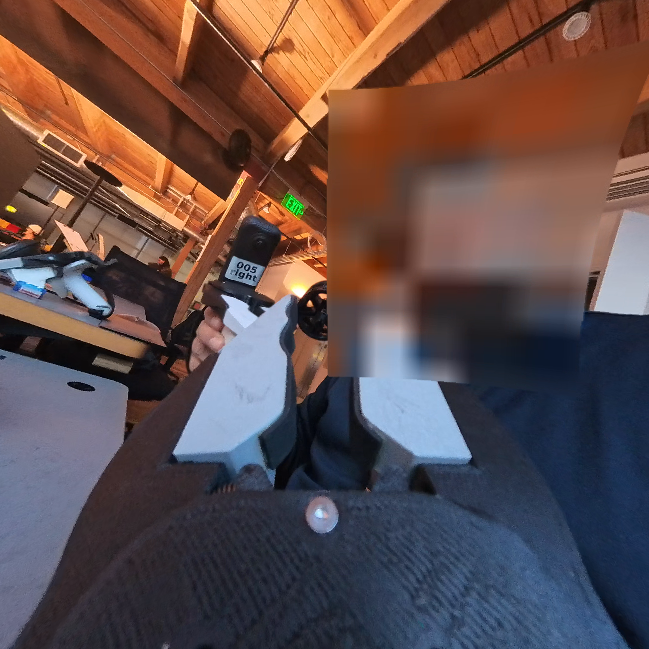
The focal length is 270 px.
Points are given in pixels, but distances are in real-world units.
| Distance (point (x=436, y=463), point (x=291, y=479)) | 1 foot |
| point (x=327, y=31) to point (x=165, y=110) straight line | 7 feet |
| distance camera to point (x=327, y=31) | 8 feet |
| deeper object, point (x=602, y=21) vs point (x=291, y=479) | point (x=602, y=21) |
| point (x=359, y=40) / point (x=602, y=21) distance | 5 feet |
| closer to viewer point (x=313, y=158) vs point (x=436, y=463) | point (x=436, y=463) |
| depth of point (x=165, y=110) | 11 feet |
